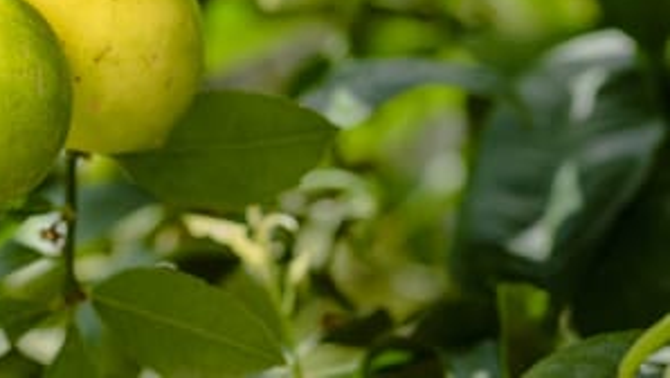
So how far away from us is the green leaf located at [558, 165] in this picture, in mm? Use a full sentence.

The green leaf located at [558, 165] lies at roughly 1144 mm from the camera.

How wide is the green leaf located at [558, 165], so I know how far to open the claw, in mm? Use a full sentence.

To grasp the green leaf located at [558, 165], the gripper must open about 61 mm.

